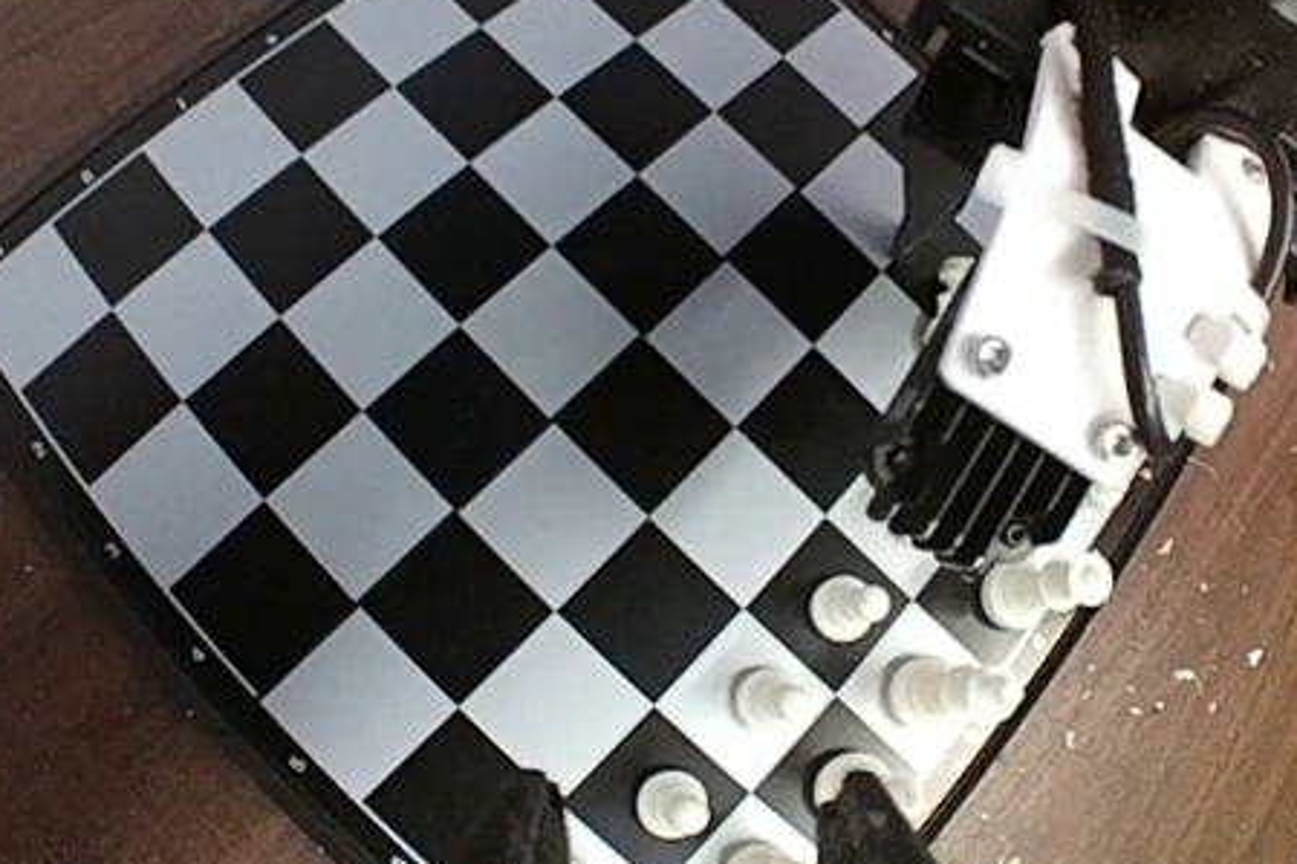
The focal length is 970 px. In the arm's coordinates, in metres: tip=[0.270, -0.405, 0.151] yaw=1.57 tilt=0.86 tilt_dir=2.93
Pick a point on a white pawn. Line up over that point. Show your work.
White pawn: at (674, 801)
Where the gripper would land: (561, 753)
Error right in the picture ≈ 0.024 m
Error up in the picture ≈ -0.010 m
Picture right, in the arm's axes = (cos(yaw), sin(yaw)) = (cos(1.57), sin(1.57)) = (0.001, 1.000)
Picture up, in the arm's axes = (-sin(yaw), cos(yaw)) = (-1.000, 0.001)
Move = error right · picture right + error up · picture up = 0.024 · (0.001, 1.000) + (-0.010) · (-1.000, 0.001) = (0.010, 0.024) m
Goal = tip + move = (0.270, -0.405) + (0.010, 0.024) = (0.280, -0.381) m
Length of the move = √(0.010² + 0.024²) = 0.026 m
Lined up before the move (within 0.02 m)? 0.026 ≥ 0.02, so no
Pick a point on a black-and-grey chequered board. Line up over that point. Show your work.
Black-and-grey chequered board: at (457, 353)
Where the gripper would land: (561, 753)
Error right in the picture ≈ -0.031 m
Error up in the picture ≈ 0.093 m
Picture right, in the arm's axes = (cos(yaw), sin(yaw)) = (cos(1.57), sin(1.57)) = (0.001, 1.000)
Picture up, in the arm's axes = (-sin(yaw), cos(yaw)) = (-1.000, 0.001)
Move = error right · picture right + error up · picture up = -0.031 · (0.001, 1.000) + 0.093 · (-1.000, 0.001) = (-0.093, -0.031) m
Goal = tip + move = (0.270, -0.405) + (-0.093, -0.031) = (0.177, -0.436) m
Length of the move = √((-0.093)² + (-0.031)²) = 0.098 m
Lined up before the move (within 0.02 m)? 0.098 ≥ 0.02, so no
